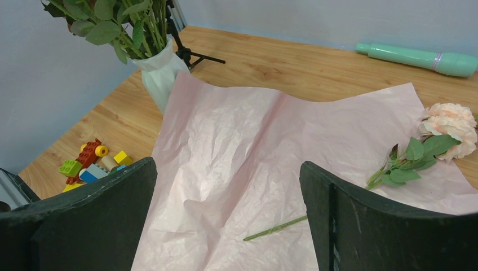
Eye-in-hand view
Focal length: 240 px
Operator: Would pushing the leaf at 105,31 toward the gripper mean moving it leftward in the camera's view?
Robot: No.
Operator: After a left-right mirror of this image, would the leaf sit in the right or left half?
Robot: Right.
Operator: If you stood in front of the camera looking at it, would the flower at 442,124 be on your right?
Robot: No.
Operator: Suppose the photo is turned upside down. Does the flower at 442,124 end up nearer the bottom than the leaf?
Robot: No.
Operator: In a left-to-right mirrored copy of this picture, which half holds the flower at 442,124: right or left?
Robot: Left.
